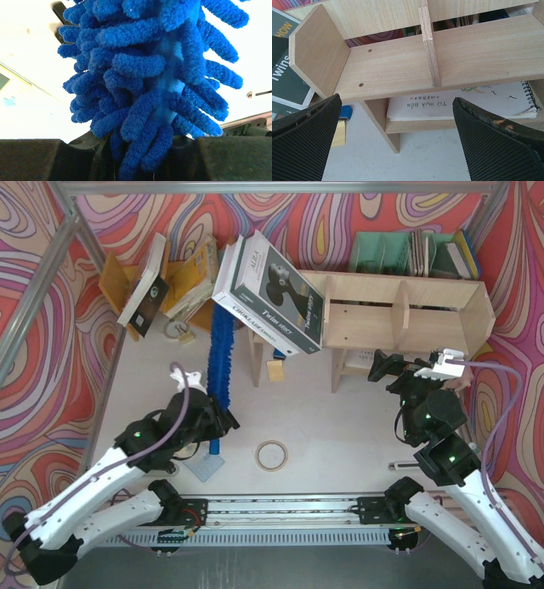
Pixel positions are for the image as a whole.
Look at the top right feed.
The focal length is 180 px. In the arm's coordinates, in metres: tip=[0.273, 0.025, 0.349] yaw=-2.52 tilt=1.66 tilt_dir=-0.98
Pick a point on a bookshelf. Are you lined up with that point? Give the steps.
Bookshelf: at (390, 70)
Where the gripper would land, going straight down: (417, 149)
Gap right in the picture ≈ -0.038 m
Gap up in the picture ≈ 0.141 m
Picture right, in the arm's axes = (cos(yaw), sin(yaw)) = (cos(-2.52), sin(-2.52)) = (-0.813, -0.582)
Picture up, in the arm's axes = (-sin(yaw), cos(yaw)) = (0.582, -0.813)
Move = gap right × picture right + gap up × picture up = -0.038 × (-0.813, -0.582) + 0.141 × (0.582, -0.813) = (0.113, -0.093) m
New position = tip + move = (0.273, 0.025) + (0.113, -0.093) = (0.386, -0.068) m
Distance to move = √(0.113² + (-0.093)²) = 0.146 m
Lined up (within 0.02 m)? 0.146 ≥ 0.02, so no
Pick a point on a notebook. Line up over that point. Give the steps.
Notebook: at (485, 99)
Where the gripper would land, going straight down: (417, 149)
Gap right in the picture ≈ 0.126 m
Gap up in the picture ≈ 0.128 m
Picture right, in the arm's axes = (cos(yaw), sin(yaw)) = (cos(-2.52), sin(-2.52)) = (-0.813, -0.582)
Picture up, in the arm's axes = (-sin(yaw), cos(yaw)) = (0.582, -0.813)
Move = gap right × picture right + gap up × picture up = 0.126 × (-0.813, -0.582) + 0.128 × (0.582, -0.813) = (-0.028, -0.177) m
New position = tip + move = (0.273, 0.025) + (-0.028, -0.177) = (0.245, -0.152) m
Distance to move = √((-0.028)² + (-0.177)²) = 0.179 m
Lined up before the move (within 0.02 m)? 0.179 ≥ 0.02, so no
